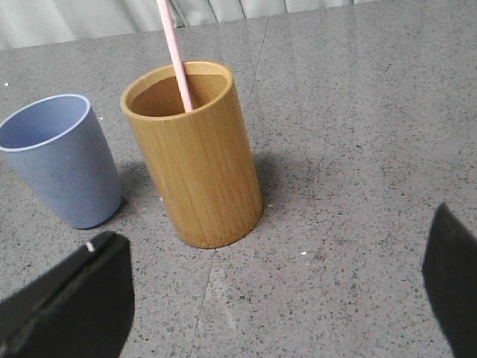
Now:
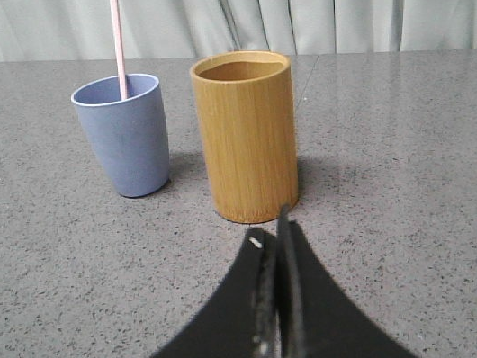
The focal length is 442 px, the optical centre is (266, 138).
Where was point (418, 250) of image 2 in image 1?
[389, 259]
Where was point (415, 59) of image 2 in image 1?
[369, 13]
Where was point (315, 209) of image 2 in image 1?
[281, 220]
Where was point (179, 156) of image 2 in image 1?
[131, 167]
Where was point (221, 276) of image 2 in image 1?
[191, 319]
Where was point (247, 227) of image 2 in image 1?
[212, 252]
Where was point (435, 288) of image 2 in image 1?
[409, 304]
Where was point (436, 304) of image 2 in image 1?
[413, 324]
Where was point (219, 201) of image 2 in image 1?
[179, 230]
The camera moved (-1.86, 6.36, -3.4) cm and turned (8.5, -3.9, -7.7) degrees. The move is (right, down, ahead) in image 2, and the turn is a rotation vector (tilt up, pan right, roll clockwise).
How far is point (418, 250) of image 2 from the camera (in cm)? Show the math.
Match in image 1: (389, 259)
Lens distortion: small
With the camera's turn undone = (389, 259) rotated by (-8.5, 3.9, 7.7) degrees = (407, 356)
Disparity in y = 356 - 250 = 106 px
Pixels from centre = 356 - 138 = 218 px
Depth = (focal length * move down - pixels from centre * move ahead) / disparity = (442 * 6.36 - 218 * (-3.4)) / 106 = (2811.12 - (-741.2)) / 106 = 3552.32 / 106 = 33.5 cm
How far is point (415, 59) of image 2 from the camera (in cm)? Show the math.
Match in image 1: (369, 13)
Lens distortion: small
With the camera's turn undone = (369, 13) rotated by (-8.5, 3.9, 7.7) degrees = (409, 96)
Disparity in y = 96 - 59 = 37 px
Pixels from centre = 96 - 138 = -42 px
Depth = (focal length * move down - pixels from centre * move ahead) / disparity = (442 * 6.36 - (-42) * (-3.4)) / 37 = (2811.12 - 142.8) / 37 = 2668.32 / 37 = 72.1 cm
